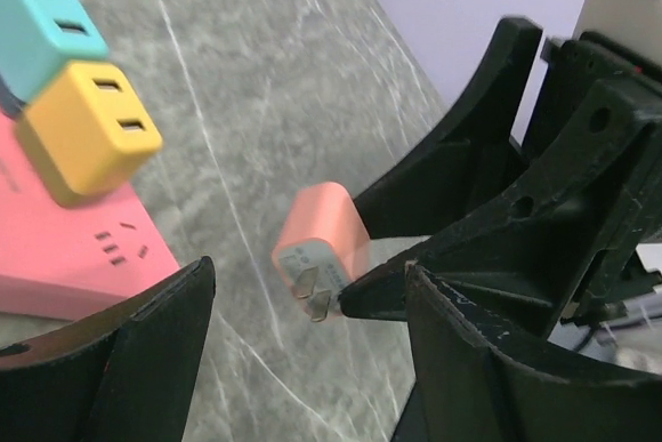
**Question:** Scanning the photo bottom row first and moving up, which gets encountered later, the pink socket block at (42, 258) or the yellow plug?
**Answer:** the yellow plug

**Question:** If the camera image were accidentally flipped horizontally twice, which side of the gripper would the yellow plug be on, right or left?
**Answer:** left

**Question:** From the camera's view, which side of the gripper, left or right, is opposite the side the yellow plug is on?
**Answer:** right

